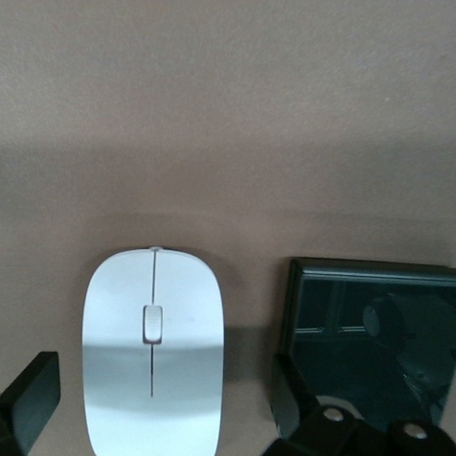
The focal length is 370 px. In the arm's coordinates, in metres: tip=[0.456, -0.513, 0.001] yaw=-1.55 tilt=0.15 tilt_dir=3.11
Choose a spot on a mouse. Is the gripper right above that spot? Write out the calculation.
Mouse: pixel (153, 352)
Where the gripper would land: (165, 374)
Gap right in the picture ≈ -0.002 m
Gap up in the picture ≈ 0.023 m
Picture right, in the arm's axes = (cos(yaw), sin(yaw)) = (cos(-1.55), sin(-1.55)) = (0.021, -1.000)
Picture up, in the arm's axes = (-sin(yaw), cos(yaw)) = (1.000, 0.021)
Move = gap right * picture right + gap up * picture up = -0.002 * (0.021, -1.000) + 0.023 * (1.000, 0.021) = (0.023, 0.002) m
Target = tip + move = (0.456, -0.513) + (0.023, 0.002) = (0.479, -0.511) m
Distance to move = sqrt(0.023^2 + 0.002^2) = 0.023 m
Lined up (within 0.02 m)? 0.023 >= 0.02, so no
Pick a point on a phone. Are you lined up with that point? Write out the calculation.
Phone: pixel (376, 332)
Where the gripper would land: (165, 374)
Gap right in the picture ≈ 0.088 m
Gap up in the picture ≈ 0.022 m
Picture right, in the arm's axes = (cos(yaw), sin(yaw)) = (cos(-1.55), sin(-1.55)) = (0.021, -1.000)
Picture up, in the arm's axes = (-sin(yaw), cos(yaw)) = (1.000, 0.021)
Move = gap right * picture right + gap up * picture up = 0.088 * (0.021, -1.000) + 0.022 * (1.000, 0.021) = (0.024, -0.088) m
Target = tip + move = (0.456, -0.513) + (0.024, -0.088) = (0.480, -0.601) m
Distance to move = sqrt(0.024^2 + (-0.088)^2) = 0.091 m
Lined up (within 0.02 m)? 0.091 >= 0.02, so no
